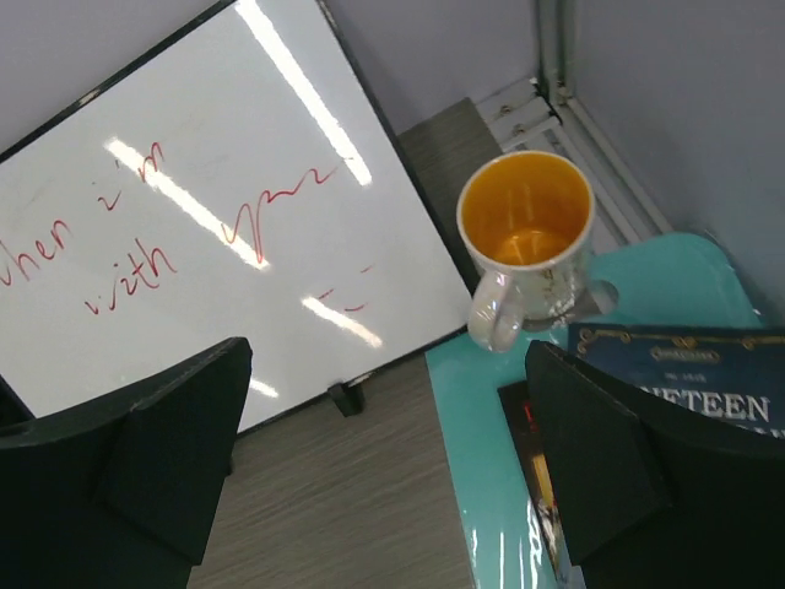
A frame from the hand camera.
Please say whether the blue book lies to the right of the robot's hand.
(1) No (2) Yes
2
how far left or right do the fingers have to go to be in line with the yellow-lined mug
(1) 0.105 m right (2) 0.105 m left
1
By how much should the gripper move forward to bring its tips level with the yellow-lined mug?
(1) 0.210 m (2) 0.121 m
1
